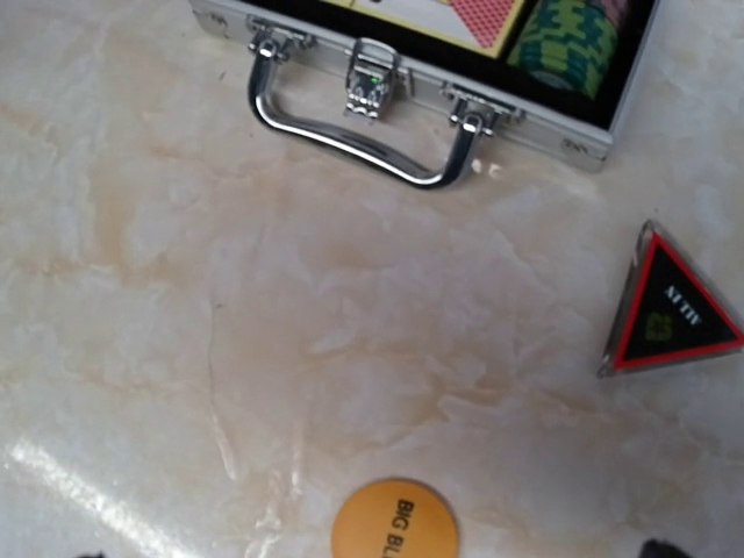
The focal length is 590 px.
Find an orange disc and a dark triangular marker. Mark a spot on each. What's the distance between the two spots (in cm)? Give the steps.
Orange disc: pixel (392, 526), depth ≈ 21.8 cm
Dark triangular marker: pixel (674, 312), depth ≈ 22.0 cm
Difference in the image plane ≈ 14.0 cm
Depth difference = 22.0 − 21.8 = 0.2 cm
Distance = √(difference in the image plane² + depth difference²) = √(14.0² + 0.2²) = 14.0 cm
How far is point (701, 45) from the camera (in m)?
0.259
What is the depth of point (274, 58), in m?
0.248
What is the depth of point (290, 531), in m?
0.223
